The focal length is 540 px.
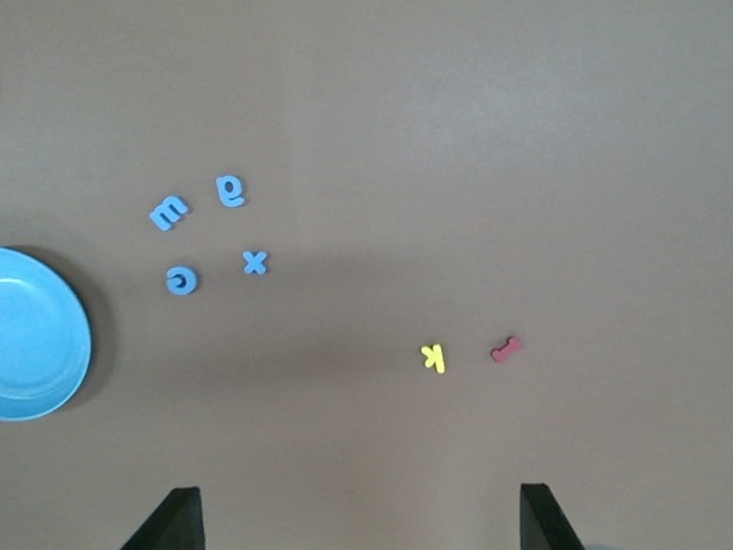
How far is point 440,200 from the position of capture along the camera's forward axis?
575 millimetres

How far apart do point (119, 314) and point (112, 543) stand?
0.988 ft

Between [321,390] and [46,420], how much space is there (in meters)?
0.33

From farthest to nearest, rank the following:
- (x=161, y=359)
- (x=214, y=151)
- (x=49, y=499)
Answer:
(x=49, y=499) > (x=161, y=359) > (x=214, y=151)

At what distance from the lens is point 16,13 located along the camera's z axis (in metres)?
0.57

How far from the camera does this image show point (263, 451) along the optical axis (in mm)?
642

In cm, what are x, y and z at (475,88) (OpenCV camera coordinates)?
(11.2, -19.0, 55.2)

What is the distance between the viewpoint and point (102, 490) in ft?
2.18

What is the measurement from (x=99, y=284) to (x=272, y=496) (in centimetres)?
31.9

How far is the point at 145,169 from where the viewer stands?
59.0 centimetres

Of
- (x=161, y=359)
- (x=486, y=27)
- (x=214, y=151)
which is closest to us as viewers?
(x=486, y=27)

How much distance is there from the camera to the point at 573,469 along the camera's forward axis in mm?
622

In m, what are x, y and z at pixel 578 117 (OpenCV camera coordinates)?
(0.219, -0.162, 0.550)

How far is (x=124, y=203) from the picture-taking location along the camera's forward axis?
0.60m

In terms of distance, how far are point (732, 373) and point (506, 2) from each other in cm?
47.7

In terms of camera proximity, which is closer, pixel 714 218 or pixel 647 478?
pixel 714 218

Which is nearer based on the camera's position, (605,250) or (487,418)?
(605,250)

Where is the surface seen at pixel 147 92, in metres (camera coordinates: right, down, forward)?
(-0.225, -0.187, 0.575)

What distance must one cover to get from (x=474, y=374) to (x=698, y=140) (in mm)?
344

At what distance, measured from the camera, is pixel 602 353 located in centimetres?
59.4

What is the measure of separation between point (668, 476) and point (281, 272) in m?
0.52

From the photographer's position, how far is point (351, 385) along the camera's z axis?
62.0 cm

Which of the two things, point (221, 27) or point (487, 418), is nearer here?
point (221, 27)
